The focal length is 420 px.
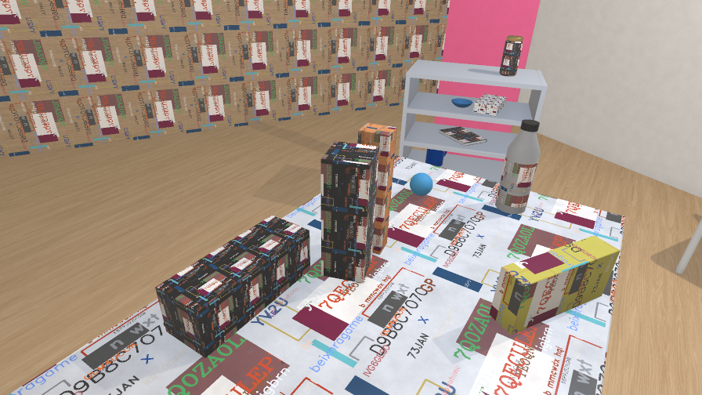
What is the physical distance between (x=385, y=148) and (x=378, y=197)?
81 mm

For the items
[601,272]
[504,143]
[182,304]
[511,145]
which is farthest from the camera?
[504,143]

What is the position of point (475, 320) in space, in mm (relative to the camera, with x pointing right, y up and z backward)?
(165, -164, -560)

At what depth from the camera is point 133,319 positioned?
1.784 feet

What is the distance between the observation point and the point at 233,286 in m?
0.50

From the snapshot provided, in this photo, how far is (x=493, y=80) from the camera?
162.8 centimetres

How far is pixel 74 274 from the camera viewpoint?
169.2cm

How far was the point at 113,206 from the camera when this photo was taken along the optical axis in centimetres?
216.3

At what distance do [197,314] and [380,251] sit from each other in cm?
31.0

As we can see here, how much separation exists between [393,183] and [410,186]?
6.7 cm

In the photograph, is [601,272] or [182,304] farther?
[601,272]

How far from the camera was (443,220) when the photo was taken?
2.560 ft

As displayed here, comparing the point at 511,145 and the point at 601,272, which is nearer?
the point at 601,272

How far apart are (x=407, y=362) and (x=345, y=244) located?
17.6 centimetres

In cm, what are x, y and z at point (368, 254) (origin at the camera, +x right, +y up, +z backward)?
(2.6, -8.5, -63.2)

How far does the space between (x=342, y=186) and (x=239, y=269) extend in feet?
0.55

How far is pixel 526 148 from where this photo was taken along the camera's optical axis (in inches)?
29.55

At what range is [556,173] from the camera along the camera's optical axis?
268.4 centimetres

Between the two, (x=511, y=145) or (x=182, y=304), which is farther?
(x=511, y=145)

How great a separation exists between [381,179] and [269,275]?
209 mm

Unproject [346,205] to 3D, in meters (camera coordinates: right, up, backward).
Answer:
(-0.006, -0.011, -0.563)

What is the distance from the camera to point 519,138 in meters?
0.76

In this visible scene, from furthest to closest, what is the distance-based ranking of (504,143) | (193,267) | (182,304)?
(504,143) > (193,267) > (182,304)
